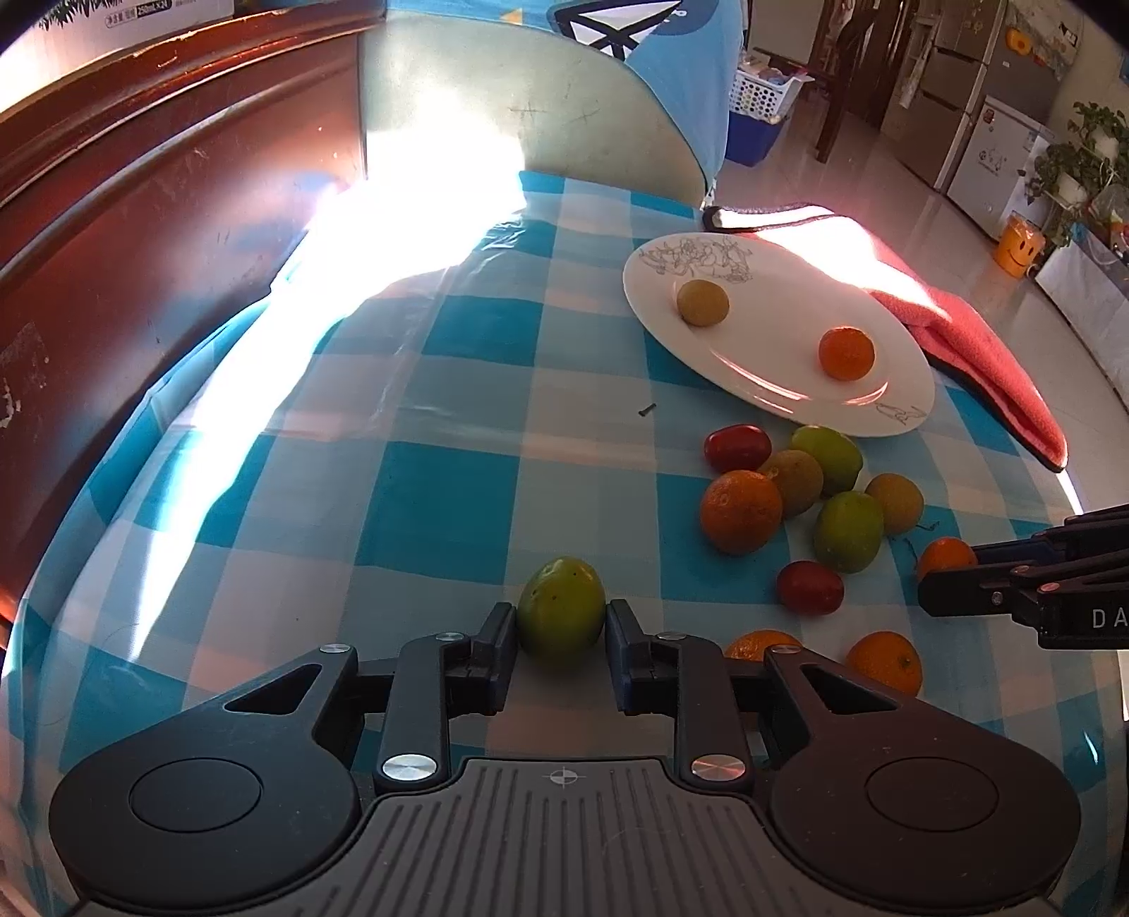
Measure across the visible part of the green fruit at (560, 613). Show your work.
True size ~ 3.1 cm
Edge pixels: (539, 658), (586, 563)
Size in pixels = sqrt((586 - 539)**2 + (658 - 563)**2) = 106 px
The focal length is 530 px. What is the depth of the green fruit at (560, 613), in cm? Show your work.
Depth = focal length * true size / size in pixels = 530 * 3.1 / 106 = 15.5 cm
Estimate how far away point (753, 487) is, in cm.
18.8
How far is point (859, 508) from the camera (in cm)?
18.8
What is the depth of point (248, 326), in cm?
26.2
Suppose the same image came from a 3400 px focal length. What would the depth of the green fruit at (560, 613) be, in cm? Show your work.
Depth = focal length * true size / size in pixels = 3400 * 3.1 / 106 = 99.4 cm
